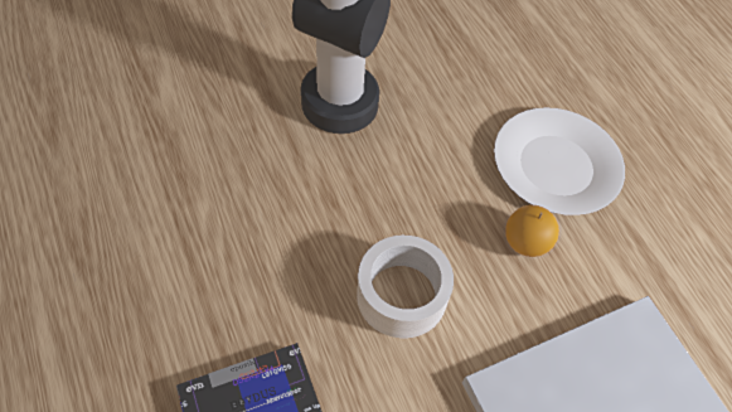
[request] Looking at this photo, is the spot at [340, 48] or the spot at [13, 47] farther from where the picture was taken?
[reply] spot at [13, 47]
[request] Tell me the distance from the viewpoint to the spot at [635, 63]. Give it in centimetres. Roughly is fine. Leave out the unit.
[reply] 93
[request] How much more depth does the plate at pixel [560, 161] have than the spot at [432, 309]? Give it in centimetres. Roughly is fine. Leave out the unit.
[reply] 17
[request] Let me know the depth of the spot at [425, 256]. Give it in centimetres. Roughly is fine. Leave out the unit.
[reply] 69
